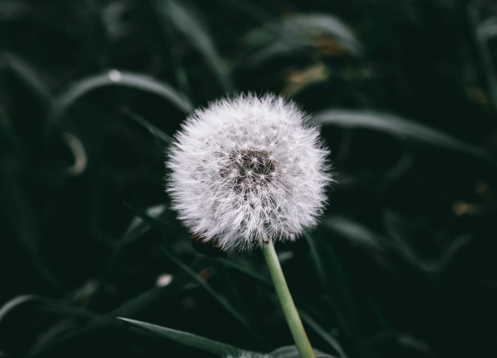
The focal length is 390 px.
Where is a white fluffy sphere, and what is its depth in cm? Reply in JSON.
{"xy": [248, 171], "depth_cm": 10.3}
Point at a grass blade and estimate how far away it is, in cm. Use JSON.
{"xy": [397, 128], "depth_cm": 16.7}
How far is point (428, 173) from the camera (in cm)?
20.2
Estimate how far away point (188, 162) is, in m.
0.10
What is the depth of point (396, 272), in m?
0.16
